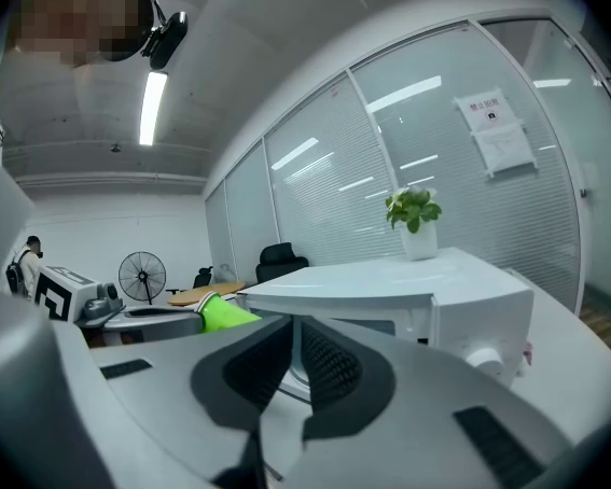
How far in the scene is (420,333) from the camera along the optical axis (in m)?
0.151

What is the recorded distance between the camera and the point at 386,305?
172mm

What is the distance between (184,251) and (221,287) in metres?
1.460

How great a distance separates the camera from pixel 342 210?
44.33 inches

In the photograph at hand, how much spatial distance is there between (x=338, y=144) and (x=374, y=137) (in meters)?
0.271

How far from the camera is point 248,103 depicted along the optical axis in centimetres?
171.7

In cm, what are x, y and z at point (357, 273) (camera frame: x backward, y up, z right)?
(-31.6, -5.8, 10.3)

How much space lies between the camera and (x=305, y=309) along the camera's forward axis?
23.8 cm

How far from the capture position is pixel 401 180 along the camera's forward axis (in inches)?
33.39

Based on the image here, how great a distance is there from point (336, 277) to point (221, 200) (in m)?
2.651

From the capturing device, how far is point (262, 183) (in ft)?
5.471

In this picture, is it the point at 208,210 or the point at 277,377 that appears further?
the point at 208,210

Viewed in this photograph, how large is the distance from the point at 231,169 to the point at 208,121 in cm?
127.6

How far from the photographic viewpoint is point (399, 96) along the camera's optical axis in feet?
2.413

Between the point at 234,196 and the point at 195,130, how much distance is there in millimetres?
1785

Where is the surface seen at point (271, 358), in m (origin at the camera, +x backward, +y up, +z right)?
(-0.077, -0.061, -0.018)

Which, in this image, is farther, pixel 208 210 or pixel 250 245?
pixel 208 210

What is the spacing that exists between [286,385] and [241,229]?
6.533 ft

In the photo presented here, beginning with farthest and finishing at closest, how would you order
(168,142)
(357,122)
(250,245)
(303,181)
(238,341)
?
(168,142) → (250,245) → (303,181) → (357,122) → (238,341)

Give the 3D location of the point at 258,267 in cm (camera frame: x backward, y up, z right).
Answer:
(-146.7, -21.8, -43.9)

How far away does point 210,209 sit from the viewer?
2773 mm

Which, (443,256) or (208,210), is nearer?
(443,256)

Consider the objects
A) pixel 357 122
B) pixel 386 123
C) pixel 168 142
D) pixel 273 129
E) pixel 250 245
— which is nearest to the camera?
pixel 386 123
